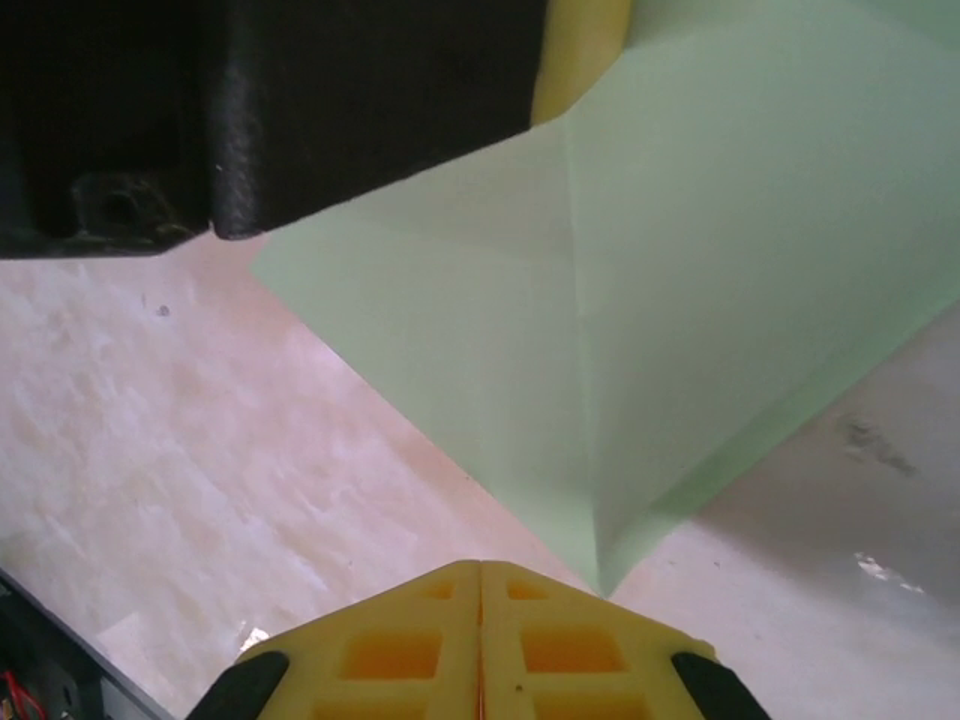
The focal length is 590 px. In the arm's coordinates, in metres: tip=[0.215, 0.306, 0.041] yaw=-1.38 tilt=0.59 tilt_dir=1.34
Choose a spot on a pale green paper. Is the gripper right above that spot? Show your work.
Pale green paper: at (608, 303)
Spot straight below the gripper: (561, 513)
Offset right in the image ~ 0.008 m
Offset up in the image ~ 0.043 m
Image right, in the arm's axes = (cos(yaw), sin(yaw)) = (cos(-1.38), sin(-1.38)) = (0.190, -0.982)
Image up, in the arm's axes = (-sin(yaw), cos(yaw)) = (0.982, 0.190)
Move = offset right * image right + offset up * image up = 0.008 * (0.190, -0.982) + 0.043 * (0.982, 0.190) = (0.044, 0.000) m
Target = tip + move = (0.215, 0.306) + (0.044, 0.000) = (0.259, 0.306) m
Distance to move = sqrt(0.044**2 + 0.000**2) = 0.044 m
Lined up (within 0.02 m)? 0.044 >= 0.02, so no
